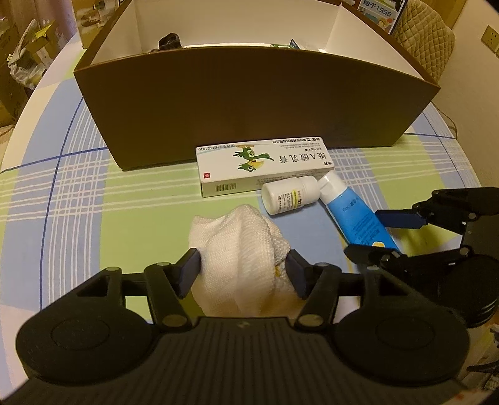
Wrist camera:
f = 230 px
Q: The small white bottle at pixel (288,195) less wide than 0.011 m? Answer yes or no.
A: No.
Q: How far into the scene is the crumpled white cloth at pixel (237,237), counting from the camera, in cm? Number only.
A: 14.2
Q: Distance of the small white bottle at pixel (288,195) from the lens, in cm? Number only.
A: 18.9
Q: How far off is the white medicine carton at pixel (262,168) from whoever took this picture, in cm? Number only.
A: 19.8
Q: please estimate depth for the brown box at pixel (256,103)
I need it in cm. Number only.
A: 17.0
